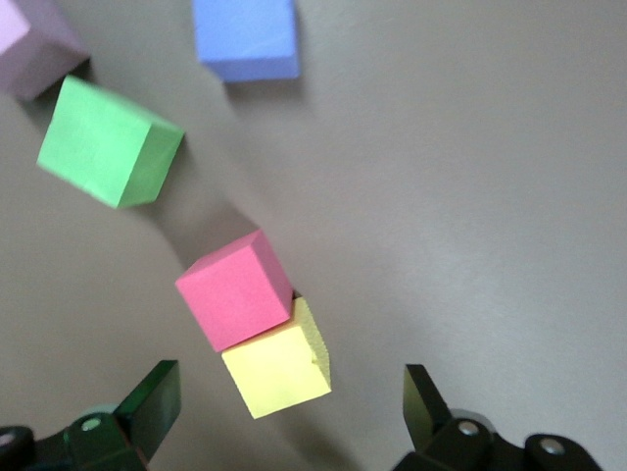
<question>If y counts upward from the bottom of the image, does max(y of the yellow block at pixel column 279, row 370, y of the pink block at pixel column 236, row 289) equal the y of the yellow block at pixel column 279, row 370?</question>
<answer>no</answer>
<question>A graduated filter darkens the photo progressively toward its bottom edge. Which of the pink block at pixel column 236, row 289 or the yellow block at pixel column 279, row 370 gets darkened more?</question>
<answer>the yellow block</answer>
